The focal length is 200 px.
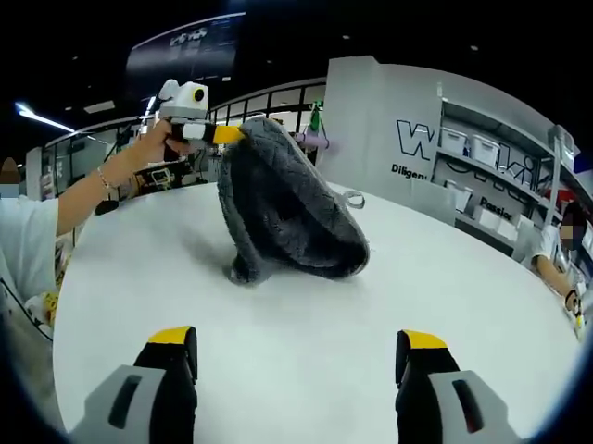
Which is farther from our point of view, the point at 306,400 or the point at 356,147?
the point at 356,147

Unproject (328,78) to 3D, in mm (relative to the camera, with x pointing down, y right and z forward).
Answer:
(-2558, 502, 2332)

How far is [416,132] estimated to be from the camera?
182.9cm

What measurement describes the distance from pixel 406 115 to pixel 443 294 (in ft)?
8.399

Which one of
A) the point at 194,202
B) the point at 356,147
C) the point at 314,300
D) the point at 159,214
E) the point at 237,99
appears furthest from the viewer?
the point at 237,99

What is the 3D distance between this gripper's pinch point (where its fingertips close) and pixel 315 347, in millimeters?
70

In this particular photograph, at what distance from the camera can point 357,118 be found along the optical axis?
2.290 metres

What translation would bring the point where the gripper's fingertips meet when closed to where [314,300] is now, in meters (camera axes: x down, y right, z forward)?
(0.025, 0.010, 0.108)

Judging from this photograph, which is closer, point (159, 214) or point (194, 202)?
point (159, 214)

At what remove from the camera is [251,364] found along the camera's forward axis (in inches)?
5.68

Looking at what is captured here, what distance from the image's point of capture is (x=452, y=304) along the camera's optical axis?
0.230 metres

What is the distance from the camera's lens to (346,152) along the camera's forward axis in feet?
8.317

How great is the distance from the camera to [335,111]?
245.9 centimetres

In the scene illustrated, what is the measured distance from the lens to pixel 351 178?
2593 mm

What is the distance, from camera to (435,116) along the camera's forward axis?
1.581m

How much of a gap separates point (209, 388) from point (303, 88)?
14.063 feet

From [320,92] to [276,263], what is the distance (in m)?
3.790

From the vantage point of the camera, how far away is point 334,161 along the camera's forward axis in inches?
105.87

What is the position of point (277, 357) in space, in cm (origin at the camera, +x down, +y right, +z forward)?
(11.3, -1.8, 15.6)

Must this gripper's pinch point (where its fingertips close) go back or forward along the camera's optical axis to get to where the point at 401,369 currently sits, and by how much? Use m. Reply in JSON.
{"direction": "back", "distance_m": 0.058}

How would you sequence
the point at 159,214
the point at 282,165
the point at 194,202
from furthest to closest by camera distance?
the point at 194,202, the point at 159,214, the point at 282,165

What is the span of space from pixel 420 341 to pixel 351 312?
0.487ft

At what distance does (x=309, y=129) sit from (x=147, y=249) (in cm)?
255.8

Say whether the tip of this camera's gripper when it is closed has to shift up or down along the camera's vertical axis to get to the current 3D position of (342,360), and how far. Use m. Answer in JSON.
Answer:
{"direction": "down", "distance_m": 0.064}

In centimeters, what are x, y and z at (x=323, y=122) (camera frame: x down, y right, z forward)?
(-178.4, 41.4, 264.2)

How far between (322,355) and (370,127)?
2.776m

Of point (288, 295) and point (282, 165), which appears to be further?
point (288, 295)
